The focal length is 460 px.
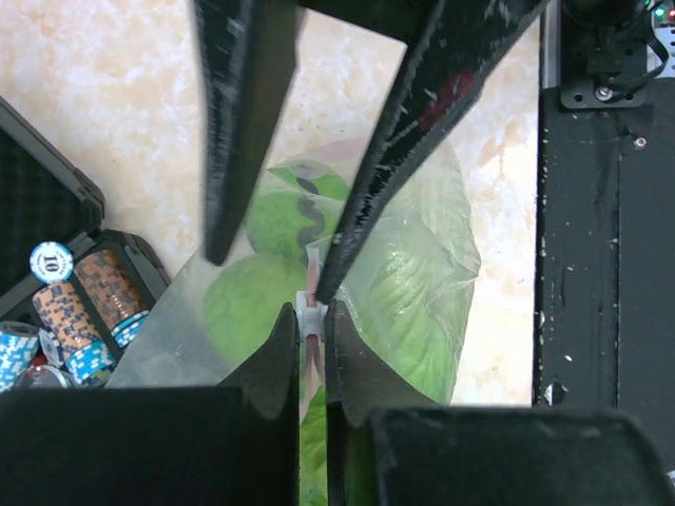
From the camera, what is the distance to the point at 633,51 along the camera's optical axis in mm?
403

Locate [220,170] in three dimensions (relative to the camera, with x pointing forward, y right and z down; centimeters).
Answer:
(9.7, -2.5, -1.8)

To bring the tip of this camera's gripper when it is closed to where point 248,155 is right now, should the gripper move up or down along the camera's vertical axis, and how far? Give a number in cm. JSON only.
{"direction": "up", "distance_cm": 4.2}

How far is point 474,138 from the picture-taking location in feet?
1.41

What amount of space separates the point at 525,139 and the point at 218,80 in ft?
1.30

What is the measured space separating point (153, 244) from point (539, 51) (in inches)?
16.53

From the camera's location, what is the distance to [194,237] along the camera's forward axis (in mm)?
458

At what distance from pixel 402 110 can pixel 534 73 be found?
406 millimetres

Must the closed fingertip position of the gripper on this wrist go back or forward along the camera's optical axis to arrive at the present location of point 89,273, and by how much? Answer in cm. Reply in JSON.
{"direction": "forward", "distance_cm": 24.7}

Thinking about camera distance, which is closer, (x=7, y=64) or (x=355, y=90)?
(x=355, y=90)

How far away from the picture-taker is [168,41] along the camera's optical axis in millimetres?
479

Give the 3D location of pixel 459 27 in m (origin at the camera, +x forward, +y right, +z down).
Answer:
(0.077, 0.020, -0.038)

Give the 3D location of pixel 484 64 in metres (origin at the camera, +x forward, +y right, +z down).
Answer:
(0.080, 0.025, -0.033)

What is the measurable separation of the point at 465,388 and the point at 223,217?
14.32 inches

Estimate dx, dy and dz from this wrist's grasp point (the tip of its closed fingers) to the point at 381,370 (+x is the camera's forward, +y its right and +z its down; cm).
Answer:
(-5.9, 1.5, 0.4)

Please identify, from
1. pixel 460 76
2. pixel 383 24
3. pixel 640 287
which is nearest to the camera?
pixel 460 76

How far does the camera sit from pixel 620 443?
3.3 centimetres

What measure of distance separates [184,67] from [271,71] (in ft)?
1.41

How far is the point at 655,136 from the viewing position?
0.40m

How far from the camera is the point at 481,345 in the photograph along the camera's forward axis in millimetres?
415

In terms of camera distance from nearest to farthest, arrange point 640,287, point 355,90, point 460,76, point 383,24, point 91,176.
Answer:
1. point 460,76
2. point 383,24
3. point 640,287
4. point 355,90
5. point 91,176

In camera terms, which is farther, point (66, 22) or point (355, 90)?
point (66, 22)

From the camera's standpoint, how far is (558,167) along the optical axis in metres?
0.41

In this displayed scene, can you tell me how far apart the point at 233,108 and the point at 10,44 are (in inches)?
23.30

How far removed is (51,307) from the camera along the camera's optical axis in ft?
1.30

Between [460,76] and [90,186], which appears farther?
[90,186]

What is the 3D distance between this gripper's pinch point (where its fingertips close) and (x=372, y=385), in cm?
6.8
